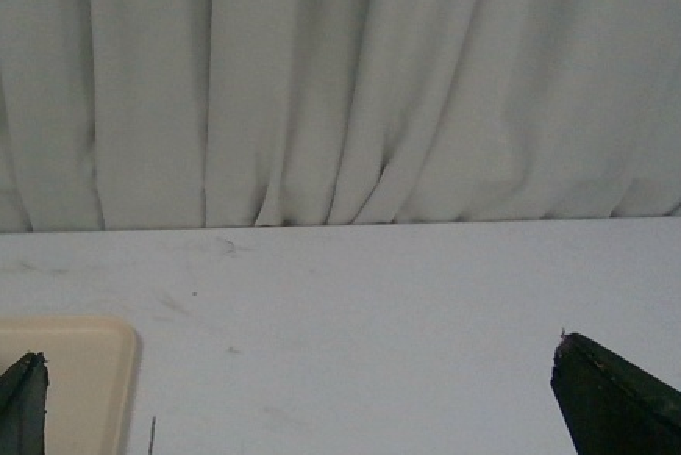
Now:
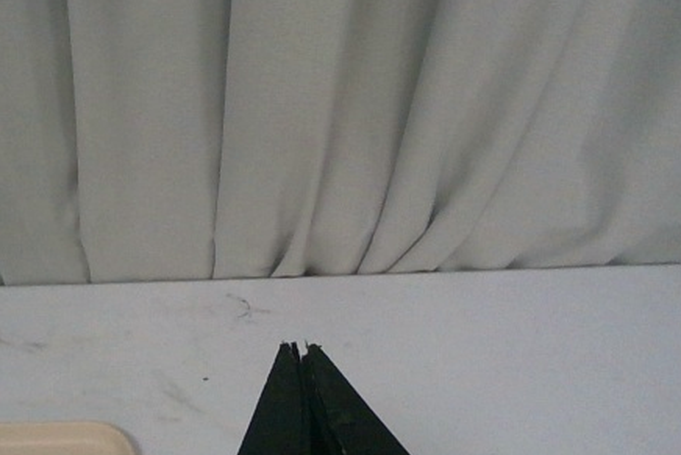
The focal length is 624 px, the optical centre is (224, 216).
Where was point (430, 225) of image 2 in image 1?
[380, 178]
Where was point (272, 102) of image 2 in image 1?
[245, 69]
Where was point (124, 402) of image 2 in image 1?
[128, 308]
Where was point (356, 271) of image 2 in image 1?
[326, 222]
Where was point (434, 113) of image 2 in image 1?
[373, 78]
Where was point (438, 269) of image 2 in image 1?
[394, 221]
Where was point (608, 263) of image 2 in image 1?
[542, 217]
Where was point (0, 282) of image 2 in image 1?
[30, 228]
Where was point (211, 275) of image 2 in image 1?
[204, 224]
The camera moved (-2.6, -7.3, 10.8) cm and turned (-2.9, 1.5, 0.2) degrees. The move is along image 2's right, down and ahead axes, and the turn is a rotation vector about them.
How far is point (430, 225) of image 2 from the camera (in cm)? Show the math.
Same point in image 1: (380, 178)
Lens distortion: small
Corrected for the turn = (380, 178) rotated by (2.9, -1.5, -0.2) degrees = (363, 146)
Disparity in y = 146 - 225 = -79 px
Pixels from centre = 146 - 216 = -70 px
Depth = (focal length * move down - pixels from centre * move ahead) / disparity = (624 * (-7.3) - (-70) * 10.8) / (-79) = (-4555.2 - (-756)) / (-79) = -3799.2 / (-79) = 48.1 cm
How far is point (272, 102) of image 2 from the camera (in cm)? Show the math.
Same point in image 1: (245, 69)
Lens distortion: small
Corrected for the turn = (245, 69) rotated by (2.9, -1.5, -0.2) degrees = (228, 35)
Disparity in y = 35 - 102 = -67 px
Pixels from centre = 35 - 216 = -181 px
Depth = (focal length * move down - pixels from centre * move ahead) / disparity = (624 * (-7.3) - (-181) * 10.8) / (-67) = (-4555.2 - (-1954.8)) / (-67) = -2600.4 / (-67) = 38.8 cm
